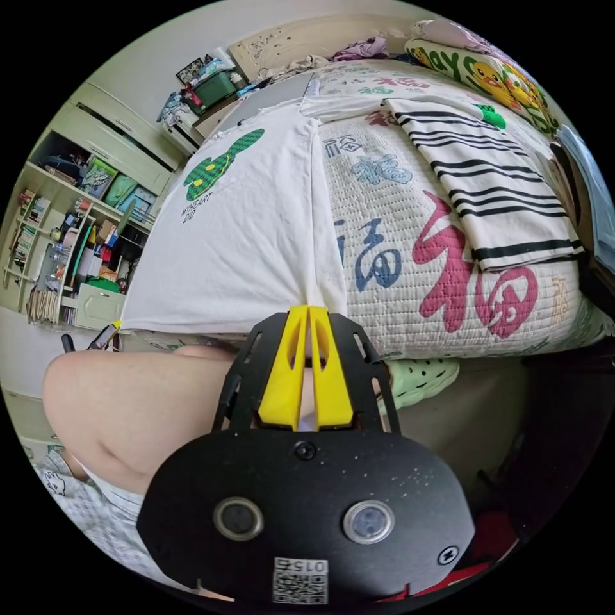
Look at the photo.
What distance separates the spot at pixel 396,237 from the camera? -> 8.3 inches.
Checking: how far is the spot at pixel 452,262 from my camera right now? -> 7.1 inches.
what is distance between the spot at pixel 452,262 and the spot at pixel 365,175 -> 7.6 inches.
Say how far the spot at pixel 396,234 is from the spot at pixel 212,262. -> 12.0 inches.
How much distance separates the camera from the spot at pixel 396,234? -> 8.3 inches.
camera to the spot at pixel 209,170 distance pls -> 16.1 inches.
